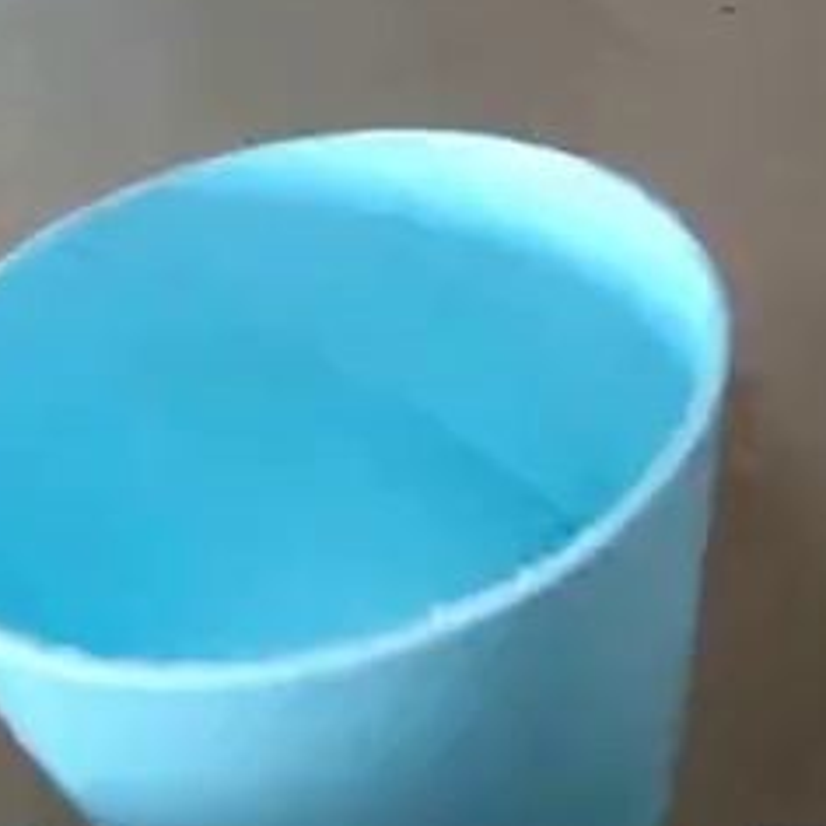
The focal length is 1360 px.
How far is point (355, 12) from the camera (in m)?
0.396
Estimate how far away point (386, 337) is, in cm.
15.7
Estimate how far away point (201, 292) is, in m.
0.151
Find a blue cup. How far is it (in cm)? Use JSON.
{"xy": [292, 481], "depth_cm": 16.3}
